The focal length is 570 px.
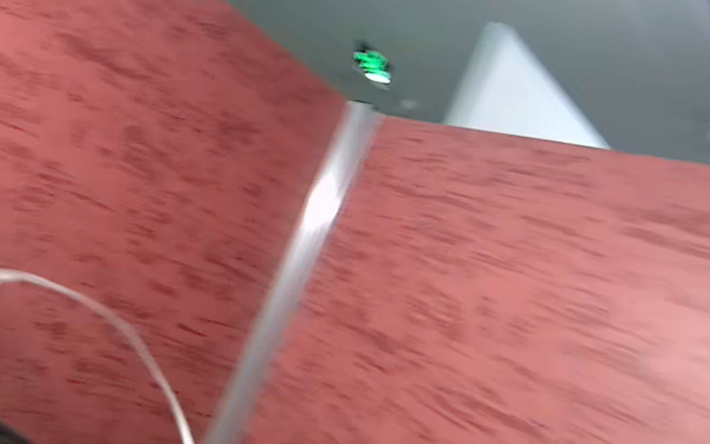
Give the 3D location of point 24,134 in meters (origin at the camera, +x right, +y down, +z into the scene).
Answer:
(-0.384, -0.094, 0.589)

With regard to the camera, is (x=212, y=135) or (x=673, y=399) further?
(x=212, y=135)

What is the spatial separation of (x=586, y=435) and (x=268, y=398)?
42.9cm

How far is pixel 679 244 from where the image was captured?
664mm

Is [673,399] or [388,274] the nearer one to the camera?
[673,399]

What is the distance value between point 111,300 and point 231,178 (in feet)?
0.776

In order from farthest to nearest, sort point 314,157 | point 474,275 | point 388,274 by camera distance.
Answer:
1. point 314,157
2. point 388,274
3. point 474,275

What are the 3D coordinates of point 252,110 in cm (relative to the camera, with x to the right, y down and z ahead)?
(-15.1, -15.3, 82.2)

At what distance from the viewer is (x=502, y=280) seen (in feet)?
2.457

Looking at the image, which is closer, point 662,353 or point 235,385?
point 662,353

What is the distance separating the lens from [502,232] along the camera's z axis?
766 millimetres

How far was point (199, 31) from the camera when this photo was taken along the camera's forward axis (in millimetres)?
732

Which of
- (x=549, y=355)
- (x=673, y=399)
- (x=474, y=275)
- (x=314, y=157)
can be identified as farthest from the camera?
(x=314, y=157)

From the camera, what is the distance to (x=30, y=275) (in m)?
0.621

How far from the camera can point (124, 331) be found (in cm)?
73.0

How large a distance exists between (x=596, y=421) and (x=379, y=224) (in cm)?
34.0

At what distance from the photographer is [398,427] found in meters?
0.766

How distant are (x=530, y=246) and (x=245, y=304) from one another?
39.8cm

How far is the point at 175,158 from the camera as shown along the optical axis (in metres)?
0.744

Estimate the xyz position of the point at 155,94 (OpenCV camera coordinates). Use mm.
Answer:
(-260, -156, 702)

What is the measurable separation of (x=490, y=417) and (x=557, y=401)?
72 millimetres

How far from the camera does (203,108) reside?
29.90 inches

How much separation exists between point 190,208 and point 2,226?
10.13 inches
